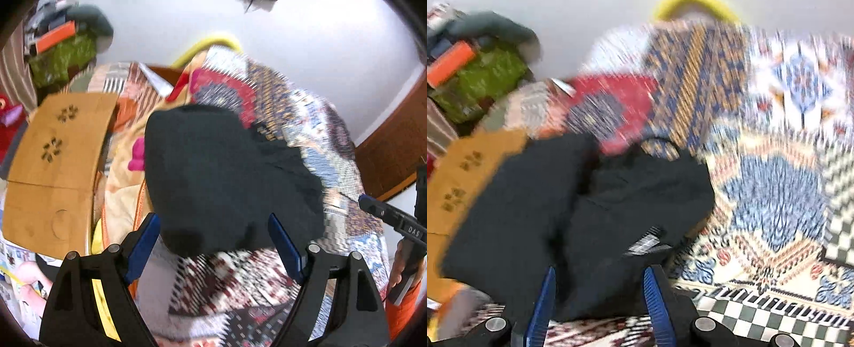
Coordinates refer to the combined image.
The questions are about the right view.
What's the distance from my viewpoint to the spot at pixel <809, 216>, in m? Approx. 0.222 m.
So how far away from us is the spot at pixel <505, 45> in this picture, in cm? Approx. 122.1 cm.
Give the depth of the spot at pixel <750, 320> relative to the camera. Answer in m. Approx. 0.188 m.
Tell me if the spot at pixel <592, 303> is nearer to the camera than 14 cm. Nope.
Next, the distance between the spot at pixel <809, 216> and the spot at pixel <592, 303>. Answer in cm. Approx. 21.2 cm.
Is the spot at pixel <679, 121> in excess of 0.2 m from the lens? Yep.
